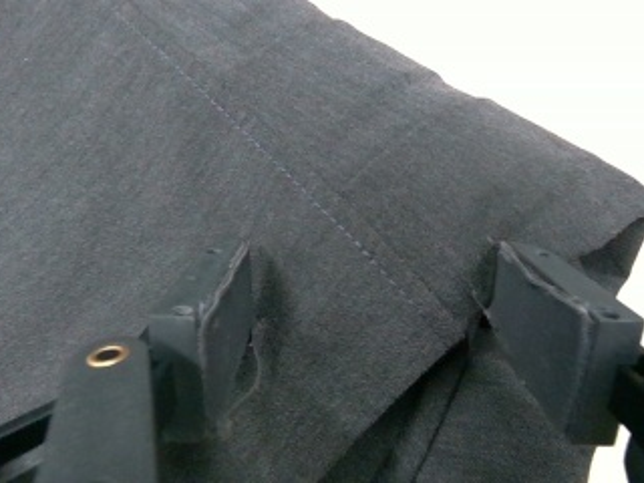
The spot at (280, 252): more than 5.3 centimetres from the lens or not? Yes
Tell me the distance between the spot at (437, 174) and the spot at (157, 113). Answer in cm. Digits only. 10.1
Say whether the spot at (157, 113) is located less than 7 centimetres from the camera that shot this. No
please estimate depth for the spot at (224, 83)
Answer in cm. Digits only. 15.2
